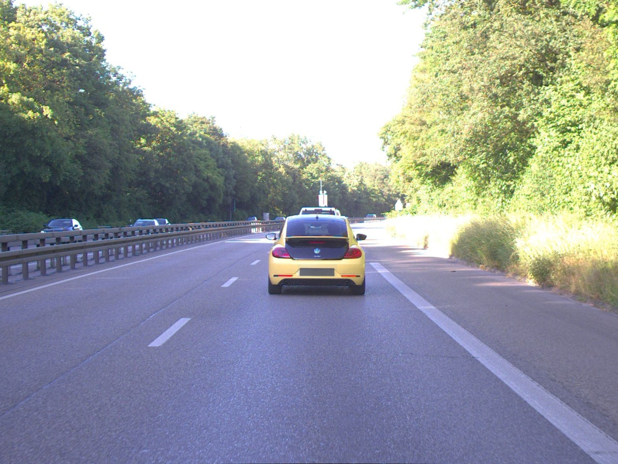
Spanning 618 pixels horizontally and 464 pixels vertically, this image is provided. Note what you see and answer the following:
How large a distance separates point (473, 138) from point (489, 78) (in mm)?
2459

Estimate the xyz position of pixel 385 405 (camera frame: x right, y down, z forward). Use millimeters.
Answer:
(607, 1365, 10513)

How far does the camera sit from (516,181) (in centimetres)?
5640

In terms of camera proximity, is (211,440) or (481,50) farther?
(481,50)

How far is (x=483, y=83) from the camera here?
53.5 metres

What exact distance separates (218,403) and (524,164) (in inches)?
1873

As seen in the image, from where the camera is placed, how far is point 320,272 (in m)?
22.7

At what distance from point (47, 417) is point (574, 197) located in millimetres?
35747

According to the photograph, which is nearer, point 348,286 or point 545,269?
point 348,286

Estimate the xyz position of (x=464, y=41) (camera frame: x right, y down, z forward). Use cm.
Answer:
(686, -835, 5832)

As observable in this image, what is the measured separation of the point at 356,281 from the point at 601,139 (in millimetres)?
17678

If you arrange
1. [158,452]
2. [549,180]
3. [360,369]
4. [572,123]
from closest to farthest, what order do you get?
1. [158,452]
2. [360,369]
3. [572,123]
4. [549,180]

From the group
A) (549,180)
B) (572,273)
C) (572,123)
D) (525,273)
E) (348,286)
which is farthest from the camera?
(549,180)

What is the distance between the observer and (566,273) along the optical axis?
2632cm

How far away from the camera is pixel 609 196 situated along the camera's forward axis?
35.2 metres

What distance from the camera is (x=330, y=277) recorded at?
22.7m

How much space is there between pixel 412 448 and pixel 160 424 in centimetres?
198

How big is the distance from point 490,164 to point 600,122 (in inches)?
1013

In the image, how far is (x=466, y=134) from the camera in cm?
5378

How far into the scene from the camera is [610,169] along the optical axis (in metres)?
36.5

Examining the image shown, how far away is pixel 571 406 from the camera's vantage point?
10541 millimetres

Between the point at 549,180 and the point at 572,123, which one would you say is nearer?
the point at 572,123

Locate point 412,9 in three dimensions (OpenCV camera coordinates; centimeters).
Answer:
(515, -1097, 6572)
